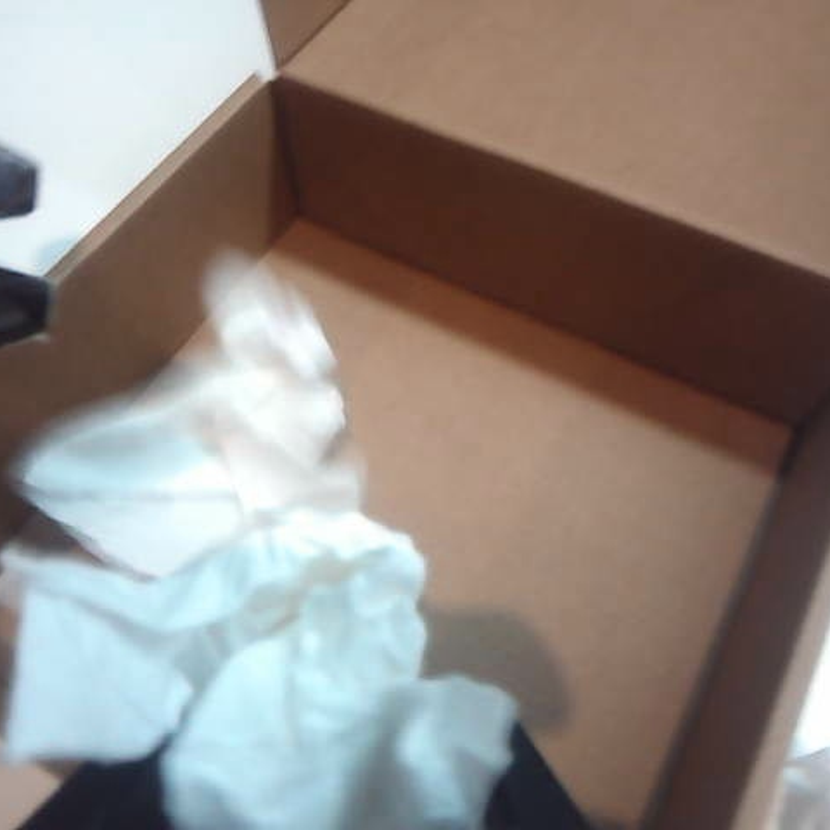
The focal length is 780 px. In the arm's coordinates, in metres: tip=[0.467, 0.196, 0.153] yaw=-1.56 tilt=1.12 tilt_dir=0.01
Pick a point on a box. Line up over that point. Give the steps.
Box: at (609, 246)
Going straight down, the gripper lands at: (334, 723)
Gap right in the image ≈ 0.065 m
Gap up in the image ≈ 0.146 m
Image right, in the arm's axes = (cos(yaw), sin(yaw)) = (cos(-1.56), sin(-1.56)) = (0.011, -1.000)
Image up, in the arm's axes = (-sin(yaw), cos(yaw)) = (1.000, 0.011)
Move = gap right × image right + gap up × image up = 0.065 × (0.011, -1.000) + 0.146 × (1.000, 0.011) = (0.147, -0.063) m
Goal = tip + move = (0.467, 0.196) + (0.147, -0.063) = (0.614, 0.133) m
Distance to move = √(0.147² + (-0.063)²) = 0.160 m
Lined up before the move (within 0.02 m)? 0.160 ≥ 0.02, so no
